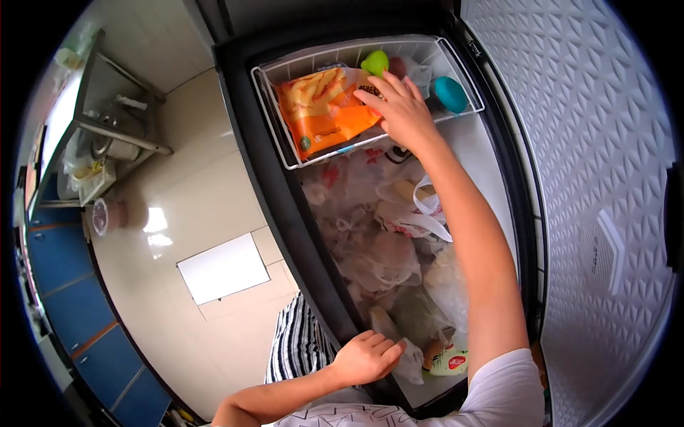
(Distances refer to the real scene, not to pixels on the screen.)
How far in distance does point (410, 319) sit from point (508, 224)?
15.71 inches

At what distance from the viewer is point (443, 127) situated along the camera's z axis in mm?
498

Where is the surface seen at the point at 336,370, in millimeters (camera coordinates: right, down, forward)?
(-18, 245, 287)

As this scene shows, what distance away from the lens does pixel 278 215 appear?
29.0 centimetres

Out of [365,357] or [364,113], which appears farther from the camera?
[364,113]

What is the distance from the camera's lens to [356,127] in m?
0.351

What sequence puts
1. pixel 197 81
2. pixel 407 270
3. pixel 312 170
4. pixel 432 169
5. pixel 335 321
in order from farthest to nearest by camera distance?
pixel 197 81 > pixel 407 270 > pixel 312 170 > pixel 335 321 > pixel 432 169

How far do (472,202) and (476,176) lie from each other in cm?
28.3

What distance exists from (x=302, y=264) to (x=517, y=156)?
0.516 metres

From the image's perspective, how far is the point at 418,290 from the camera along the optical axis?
2.046ft

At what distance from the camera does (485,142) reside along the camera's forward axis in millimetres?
409

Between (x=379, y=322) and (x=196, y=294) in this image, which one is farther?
(x=196, y=294)

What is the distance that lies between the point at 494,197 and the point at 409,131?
1.062ft

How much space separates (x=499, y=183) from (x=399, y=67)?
0.347m

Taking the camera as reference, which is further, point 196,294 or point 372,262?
point 196,294

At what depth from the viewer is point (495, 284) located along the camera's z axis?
0.694 ft

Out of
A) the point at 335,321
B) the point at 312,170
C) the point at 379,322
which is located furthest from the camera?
the point at 379,322

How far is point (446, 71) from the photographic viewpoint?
39.3 cm

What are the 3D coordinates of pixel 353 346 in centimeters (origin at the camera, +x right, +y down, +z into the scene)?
(0.9, 20.5, 30.3)

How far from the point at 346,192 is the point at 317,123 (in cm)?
32.6

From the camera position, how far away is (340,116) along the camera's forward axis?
1.143 feet

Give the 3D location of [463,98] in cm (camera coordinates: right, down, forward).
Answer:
(24.8, -25.6, 37.5)

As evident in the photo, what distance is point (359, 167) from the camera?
622mm
